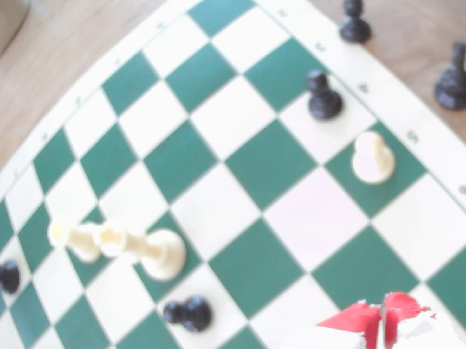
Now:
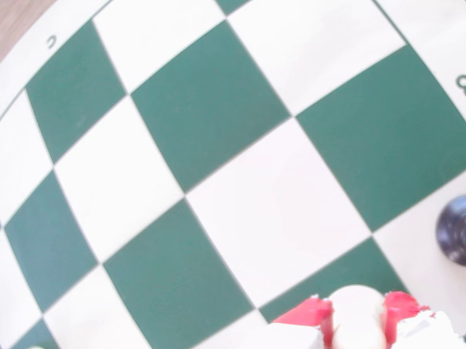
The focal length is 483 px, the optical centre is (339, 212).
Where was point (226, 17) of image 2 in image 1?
[209, 39]
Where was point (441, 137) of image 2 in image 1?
[308, 69]
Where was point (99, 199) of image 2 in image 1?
[144, 128]
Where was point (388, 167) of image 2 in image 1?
[284, 86]
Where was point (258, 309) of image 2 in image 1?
[223, 161]
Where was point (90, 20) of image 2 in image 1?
[139, 49]
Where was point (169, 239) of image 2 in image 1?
[180, 137]
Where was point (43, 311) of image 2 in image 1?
[99, 199]
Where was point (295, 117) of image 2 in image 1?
[241, 73]
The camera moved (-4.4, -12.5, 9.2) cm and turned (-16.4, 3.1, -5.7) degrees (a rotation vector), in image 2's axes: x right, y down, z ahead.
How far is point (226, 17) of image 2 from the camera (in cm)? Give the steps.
Same point in image 1: (209, 39)
Lens distortion: too large to triangulate
Depth ≈ 12.4 cm
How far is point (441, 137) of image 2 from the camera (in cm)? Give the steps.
Same point in image 1: (308, 69)
Lens distortion: too large to triangulate
Depth ≈ 12.1 cm
